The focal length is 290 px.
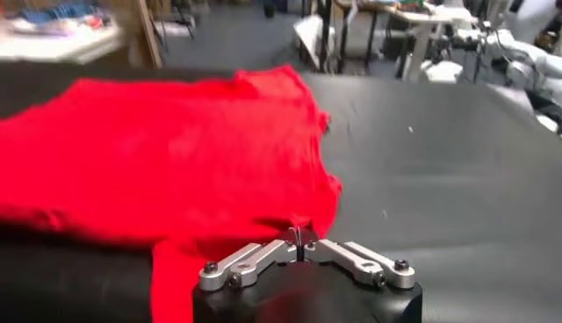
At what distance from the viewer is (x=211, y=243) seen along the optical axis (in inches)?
9.72

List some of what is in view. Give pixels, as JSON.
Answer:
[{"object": "hem", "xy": [301, 219]}]

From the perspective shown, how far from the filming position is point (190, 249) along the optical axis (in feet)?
0.79

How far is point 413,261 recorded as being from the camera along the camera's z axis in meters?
0.26
